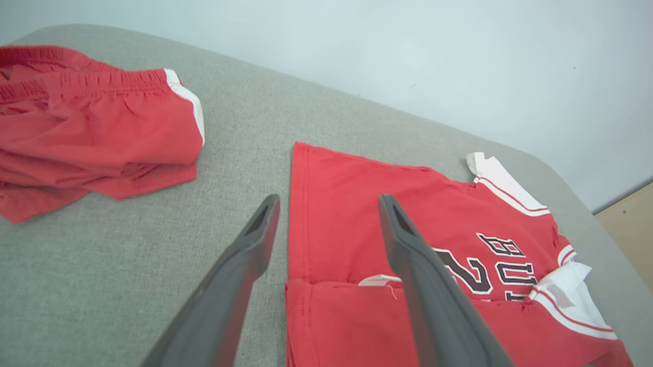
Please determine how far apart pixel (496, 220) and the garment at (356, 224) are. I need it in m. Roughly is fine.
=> 0.20m
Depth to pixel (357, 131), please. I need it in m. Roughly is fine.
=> 0.34m
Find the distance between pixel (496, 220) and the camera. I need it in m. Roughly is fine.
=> 0.31m
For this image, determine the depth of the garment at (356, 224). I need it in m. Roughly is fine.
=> 0.23m
